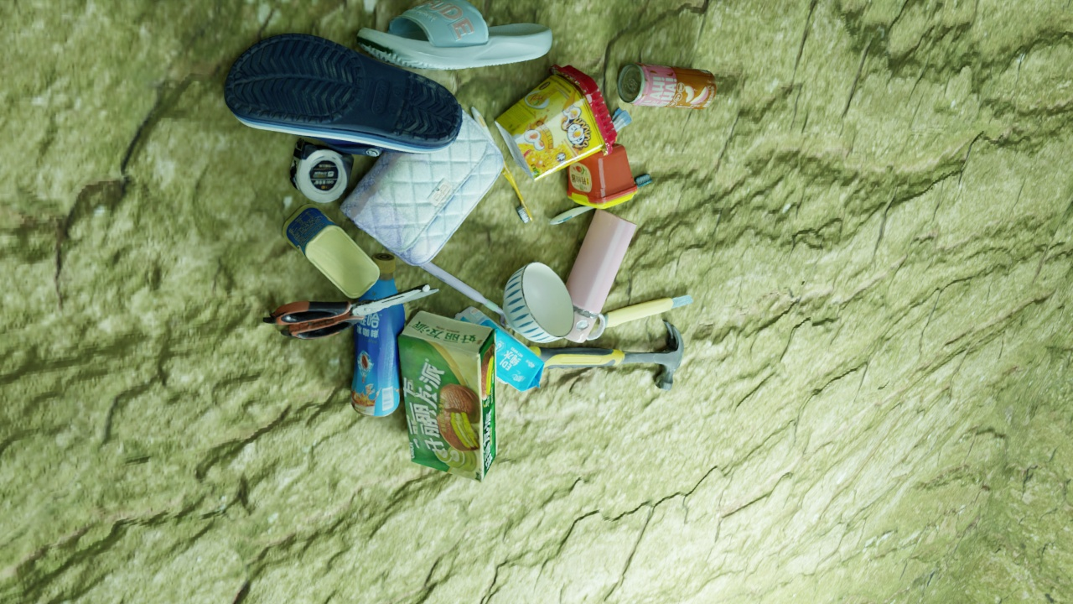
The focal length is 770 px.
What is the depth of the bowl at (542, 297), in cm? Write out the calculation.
Edges: (538, 262), (538, 343)
Actual span parallel to the image plane ≈ 11.6 cm
Span in the image = 343 − 262 = 81 px
Depth = focal length × actual span ÷ span in the image = 770 × 11.6 ÷ 81 = 110.3 cm
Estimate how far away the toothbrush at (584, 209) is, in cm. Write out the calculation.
Edges: (549, 223), (651, 176)
Actual span parallel to the image plane ≈ 16.7 cm
Span in the image = √((651 − 549)² + (223 − 176)²) = 112 px
Depth = focal length × actual span ÷ span in the image = 770 × 16.7 ÷ 112 = 114.8 cm
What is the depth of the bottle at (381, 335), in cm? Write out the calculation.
Edges: (384, 253), (372, 415)
Actual span parallel to the image plane ≈ 21.1 cm
Span in the image = √((384 − 372)² + (415 − 253)²) = 162 px
Depth = focal length × actual span ÷ span in the image = 770 × 21.1 ÷ 162 = 100.3 cm
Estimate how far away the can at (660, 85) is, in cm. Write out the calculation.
Edges: (617, 82), (715, 92)
Actual span parallel to the image plane ≈ 14.3 cm
Span in the image = √((715 − 617)² + (92 − 82)²) = 99 px
Depth = focal length × actual span ÷ span in the image = 770 × 14.3 ÷ 99 = 111.2 cm
